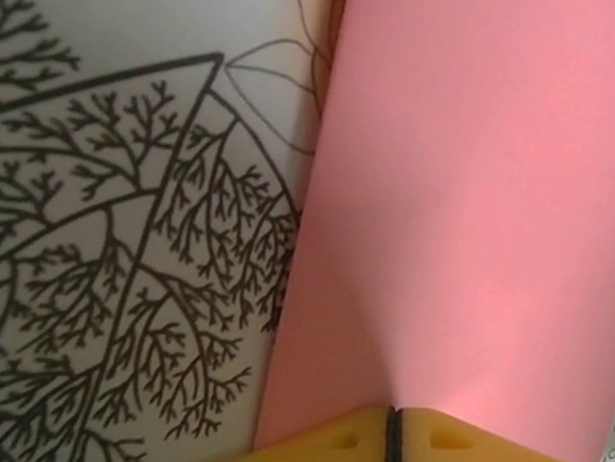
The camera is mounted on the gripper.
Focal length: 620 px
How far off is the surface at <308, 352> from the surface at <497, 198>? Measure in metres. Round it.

0.04m.

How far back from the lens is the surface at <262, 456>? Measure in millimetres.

77mm.

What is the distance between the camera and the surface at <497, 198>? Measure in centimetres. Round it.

9cm.

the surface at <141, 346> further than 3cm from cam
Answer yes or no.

Yes.

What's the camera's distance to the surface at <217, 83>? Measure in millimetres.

63mm.

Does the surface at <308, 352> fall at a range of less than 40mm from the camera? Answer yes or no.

No.

